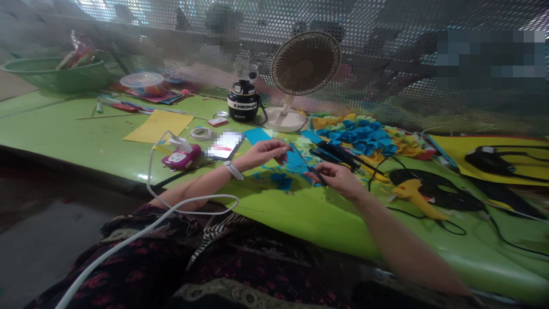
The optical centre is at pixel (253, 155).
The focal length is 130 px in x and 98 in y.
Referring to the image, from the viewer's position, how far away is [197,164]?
370 millimetres

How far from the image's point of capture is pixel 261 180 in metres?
0.35

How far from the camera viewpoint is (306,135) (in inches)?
20.41

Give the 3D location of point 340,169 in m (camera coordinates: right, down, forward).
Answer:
(0.174, 0.036, 0.267)

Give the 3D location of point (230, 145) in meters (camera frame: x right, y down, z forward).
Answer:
(-0.075, -0.046, 0.431)

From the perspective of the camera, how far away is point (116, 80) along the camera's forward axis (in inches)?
24.76

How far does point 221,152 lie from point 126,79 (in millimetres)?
608

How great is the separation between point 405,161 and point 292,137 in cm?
41.4

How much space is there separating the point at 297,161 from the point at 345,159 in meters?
0.14

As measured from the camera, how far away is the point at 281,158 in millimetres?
302

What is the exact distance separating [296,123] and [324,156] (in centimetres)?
20.6

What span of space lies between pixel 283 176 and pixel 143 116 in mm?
601

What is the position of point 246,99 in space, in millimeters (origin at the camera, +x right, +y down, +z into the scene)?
(-26, -262, 470)

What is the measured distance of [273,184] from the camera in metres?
0.35

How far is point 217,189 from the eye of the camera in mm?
287

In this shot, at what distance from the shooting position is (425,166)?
0.46 meters

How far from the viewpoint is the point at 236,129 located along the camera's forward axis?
1.626ft

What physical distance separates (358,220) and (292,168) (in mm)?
200
